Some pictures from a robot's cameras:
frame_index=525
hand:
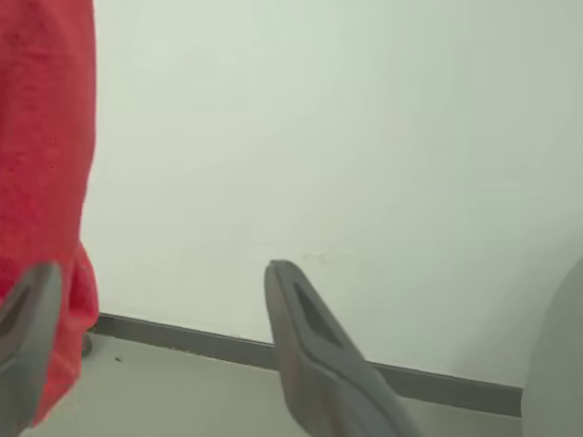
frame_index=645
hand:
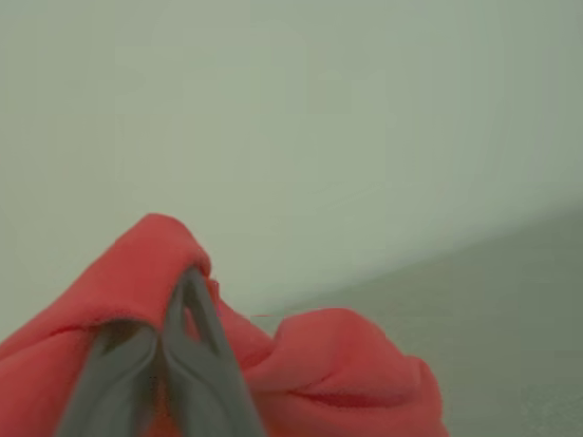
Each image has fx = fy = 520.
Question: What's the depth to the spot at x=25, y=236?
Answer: ~35.6 centimeters

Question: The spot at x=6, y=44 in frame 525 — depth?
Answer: ~12.6 centimeters

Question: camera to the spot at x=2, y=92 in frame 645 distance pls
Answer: ~31.3 centimeters

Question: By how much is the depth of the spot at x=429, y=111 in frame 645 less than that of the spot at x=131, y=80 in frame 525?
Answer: 12.5 centimeters

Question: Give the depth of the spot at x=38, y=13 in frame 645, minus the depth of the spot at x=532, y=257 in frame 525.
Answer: -31.5 centimeters

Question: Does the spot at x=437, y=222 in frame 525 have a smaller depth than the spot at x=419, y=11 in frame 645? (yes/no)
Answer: No

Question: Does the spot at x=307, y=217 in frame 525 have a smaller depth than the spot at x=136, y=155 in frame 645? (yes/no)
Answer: No

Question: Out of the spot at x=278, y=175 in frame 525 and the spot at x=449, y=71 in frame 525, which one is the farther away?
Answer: The spot at x=278, y=175 in frame 525

